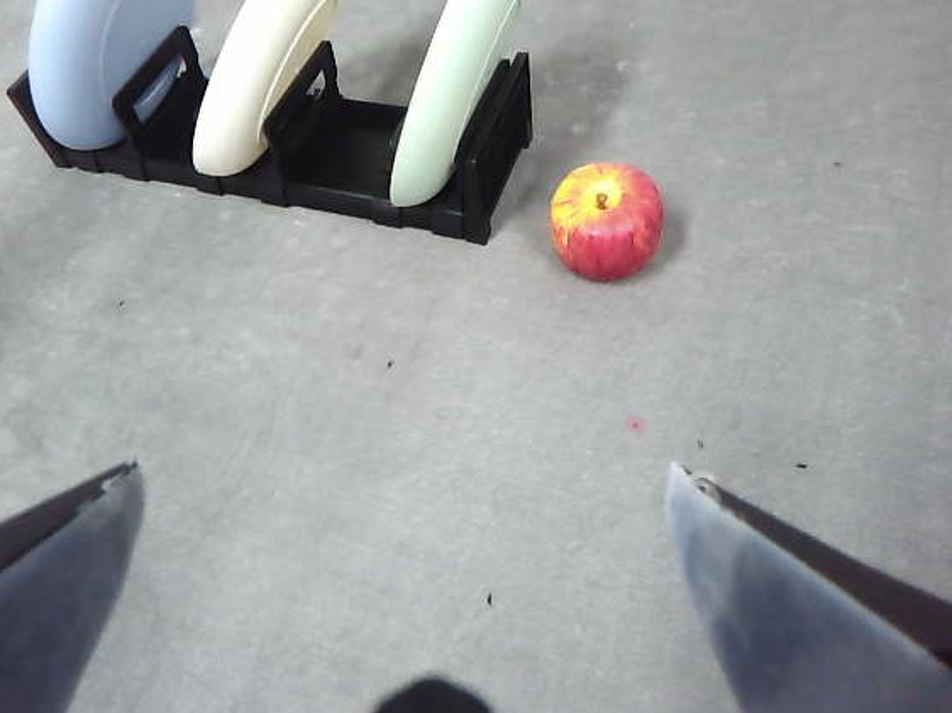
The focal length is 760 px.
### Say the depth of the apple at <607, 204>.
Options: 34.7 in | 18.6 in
18.6 in

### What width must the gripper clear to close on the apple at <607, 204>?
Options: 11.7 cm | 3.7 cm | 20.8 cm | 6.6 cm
6.6 cm

